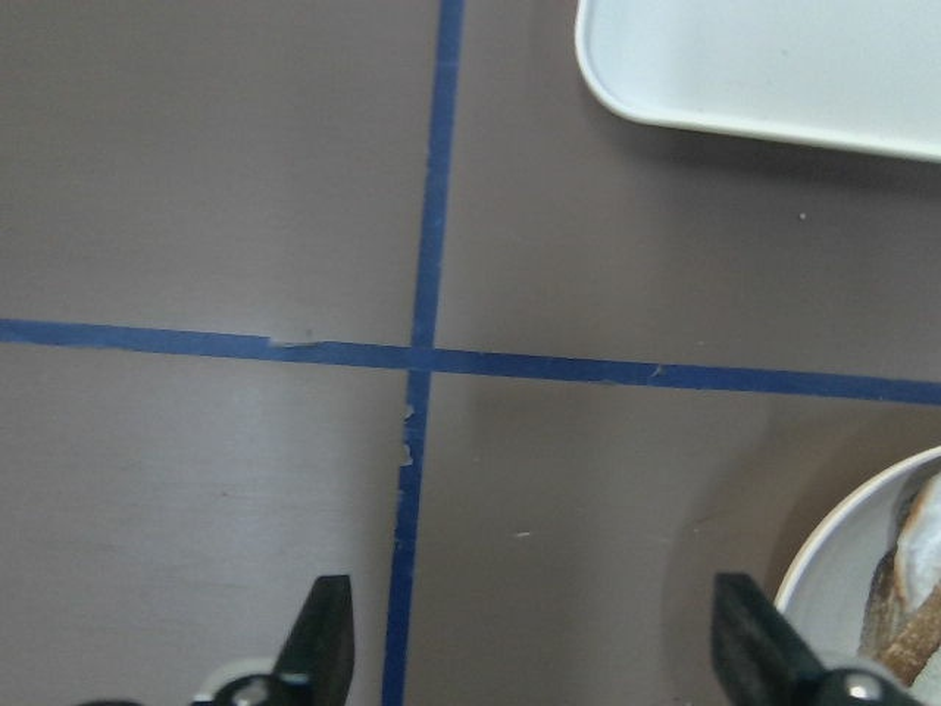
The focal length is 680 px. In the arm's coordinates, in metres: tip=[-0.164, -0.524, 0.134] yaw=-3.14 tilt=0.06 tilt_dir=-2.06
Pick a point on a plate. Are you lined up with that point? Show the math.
Plate: pixel (841, 74)
Where the gripper would land: (497, 469)
Error right in the picture ≈ 0.141 m
Error up in the picture ≈ 0.161 m
Picture right, in the arm's axes = (cos(yaw), sin(yaw)) = (cos(-3.14), sin(-3.14)) = (-1.000, -0.002)
Picture up, in the arm's axes = (-sin(yaw), cos(yaw)) = (0.002, -1.000)
Move = error right × picture right + error up × picture up = 0.141 × (-1.000, -0.002) + 0.161 × (0.002, -1.000) = (-0.141, -0.161) m
Goal = tip + move = (-0.164, -0.524) + (-0.141, -0.161) = (-0.305, -0.685) m
Length of the move = √((-0.141)² + (-0.161)²) = 0.214 m
Lined up (within 0.02 m)? 0.214 ≥ 0.02, so no
